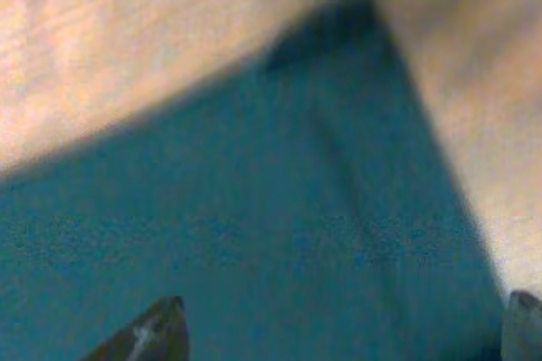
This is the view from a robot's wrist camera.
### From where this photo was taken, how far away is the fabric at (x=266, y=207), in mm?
~196 mm.

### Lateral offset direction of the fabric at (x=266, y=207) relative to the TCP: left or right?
Left.

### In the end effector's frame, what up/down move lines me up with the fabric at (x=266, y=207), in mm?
32 mm down.

